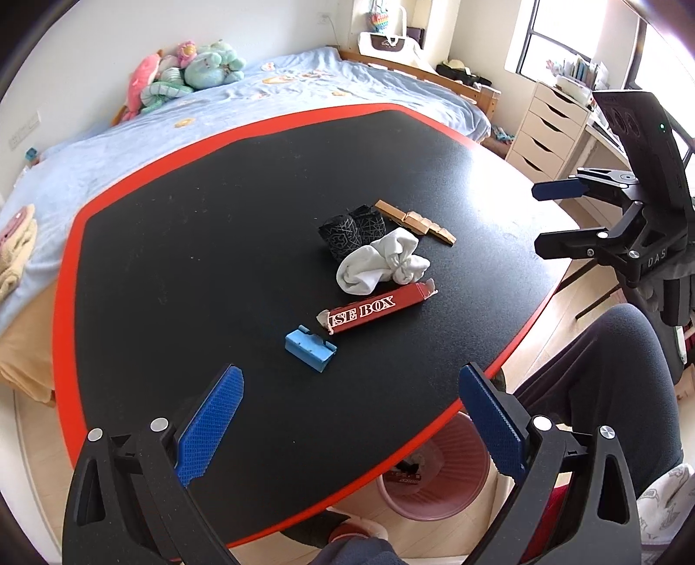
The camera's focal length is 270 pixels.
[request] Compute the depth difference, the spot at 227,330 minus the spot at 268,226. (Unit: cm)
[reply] -6.2 centimetres.
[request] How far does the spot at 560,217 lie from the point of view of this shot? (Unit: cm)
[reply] 33.0 centimetres.
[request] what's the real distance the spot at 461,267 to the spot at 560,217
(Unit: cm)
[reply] 27.5 centimetres.
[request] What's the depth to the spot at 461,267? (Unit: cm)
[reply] 24.2 centimetres.
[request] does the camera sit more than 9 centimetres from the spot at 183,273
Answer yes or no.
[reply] Yes.
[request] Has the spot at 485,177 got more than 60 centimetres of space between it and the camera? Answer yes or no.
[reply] No.
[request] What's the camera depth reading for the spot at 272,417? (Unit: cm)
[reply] 15.8 centimetres.
